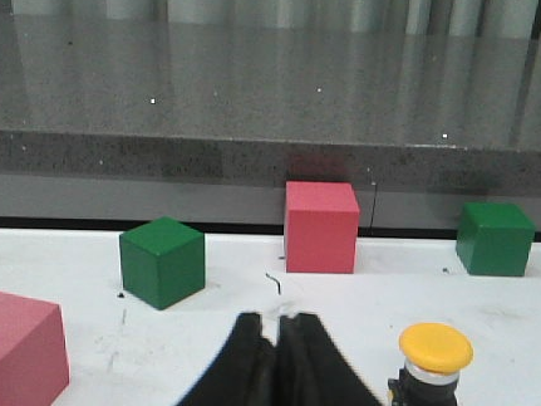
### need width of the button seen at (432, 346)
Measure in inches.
1.5 in

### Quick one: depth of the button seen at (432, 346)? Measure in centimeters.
32.5 cm

